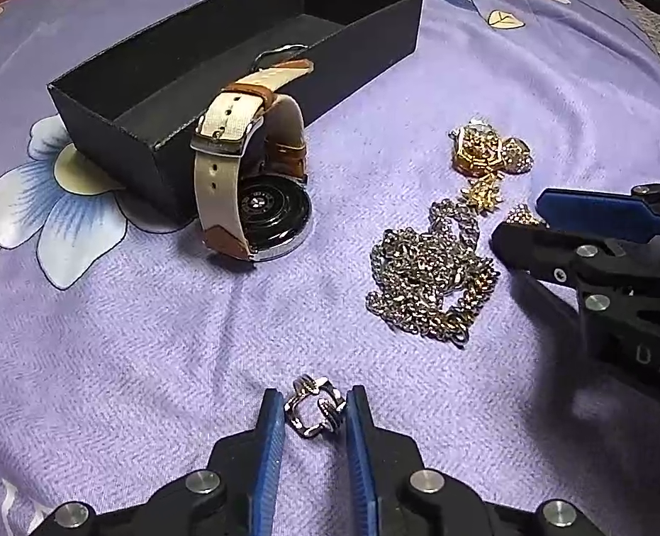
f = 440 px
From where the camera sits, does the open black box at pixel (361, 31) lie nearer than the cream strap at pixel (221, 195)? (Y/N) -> N
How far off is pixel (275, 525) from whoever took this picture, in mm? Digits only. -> 103
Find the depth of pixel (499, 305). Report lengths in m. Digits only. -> 0.148
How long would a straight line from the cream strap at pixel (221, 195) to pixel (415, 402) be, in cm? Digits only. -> 8.8
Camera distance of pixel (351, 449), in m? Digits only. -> 0.102
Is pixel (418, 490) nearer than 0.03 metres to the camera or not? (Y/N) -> N
